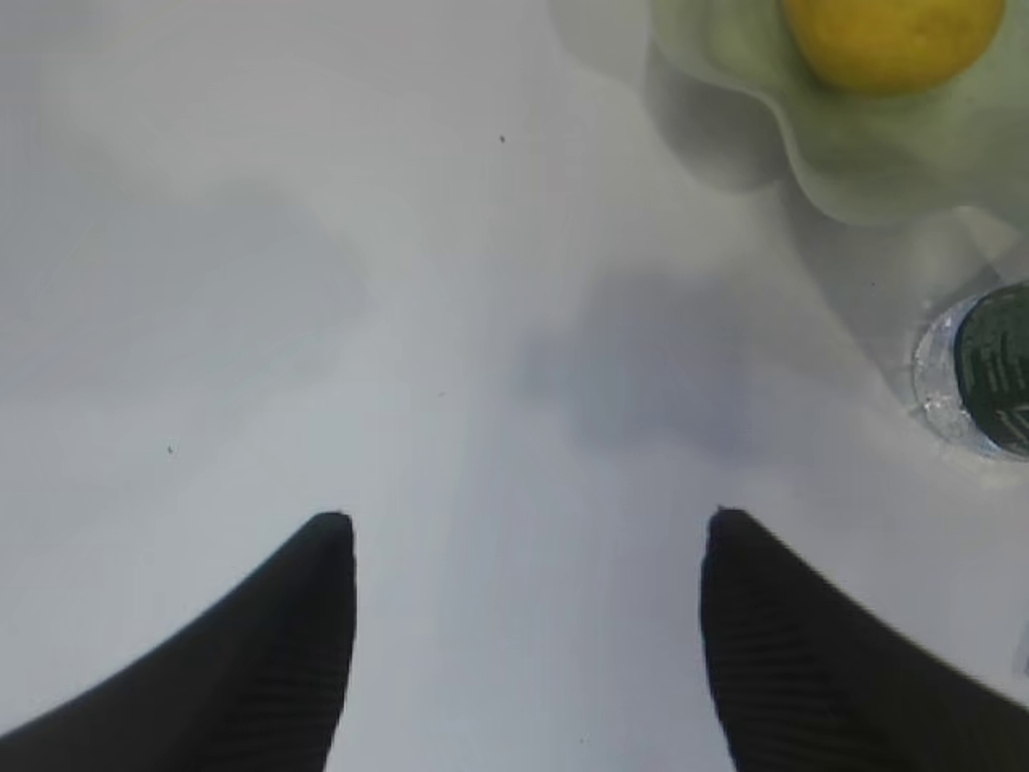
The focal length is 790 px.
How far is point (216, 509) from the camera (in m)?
0.248
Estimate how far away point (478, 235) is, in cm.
26.8
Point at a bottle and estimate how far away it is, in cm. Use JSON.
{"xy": [970, 377], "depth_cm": 24.0}
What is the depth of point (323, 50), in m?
0.272
